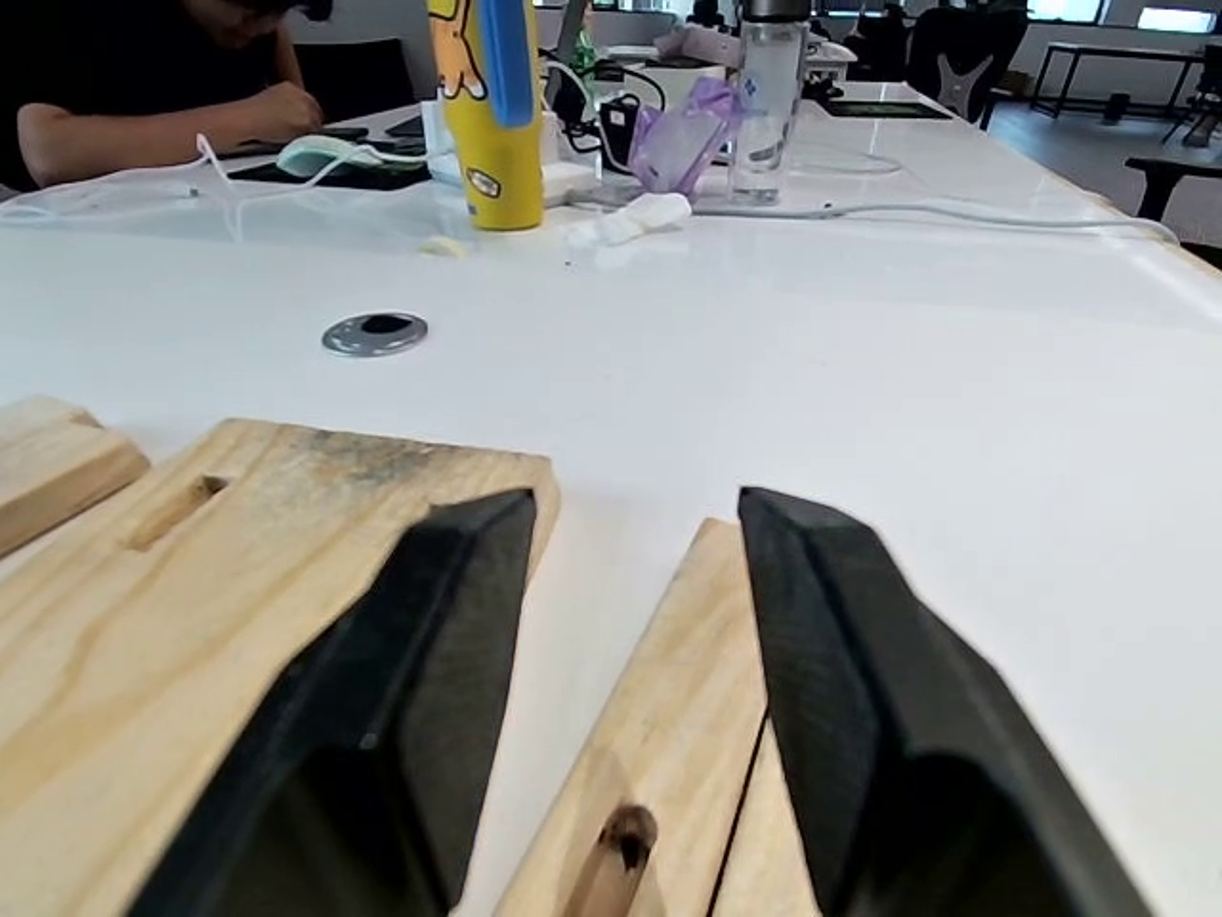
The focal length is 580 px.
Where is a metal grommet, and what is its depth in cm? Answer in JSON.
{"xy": [379, 333], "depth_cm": 34.0}
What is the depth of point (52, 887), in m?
0.101
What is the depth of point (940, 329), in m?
0.358
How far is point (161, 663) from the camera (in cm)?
13.9
